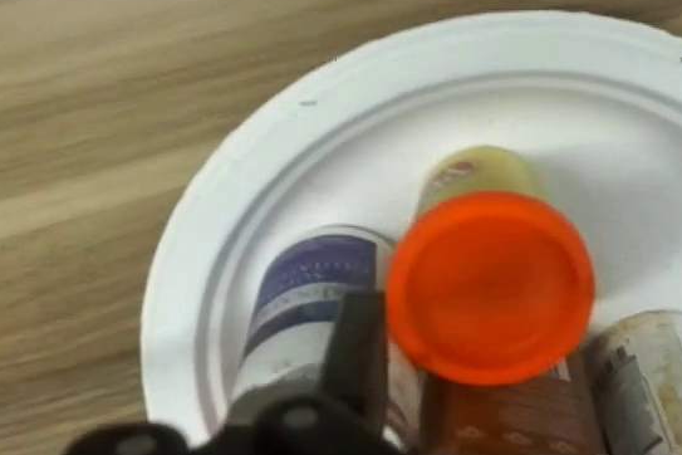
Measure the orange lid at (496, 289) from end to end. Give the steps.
True span ≈ 4.9 cm
Edges: (387, 289), (593, 289)
Apparent span = 593 - 387 = 206 px
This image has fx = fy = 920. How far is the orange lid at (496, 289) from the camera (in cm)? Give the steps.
Depth = focal length * true span / apparent span = 920 * 4.9 / 206 = 21.9 cm
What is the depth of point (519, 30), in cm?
23.2
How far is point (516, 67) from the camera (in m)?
0.237
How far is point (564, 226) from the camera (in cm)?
21.8
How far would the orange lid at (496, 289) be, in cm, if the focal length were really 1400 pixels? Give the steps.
Depth = focal length * true span / apparent span = 1400 * 4.9 / 206 = 33.3 cm
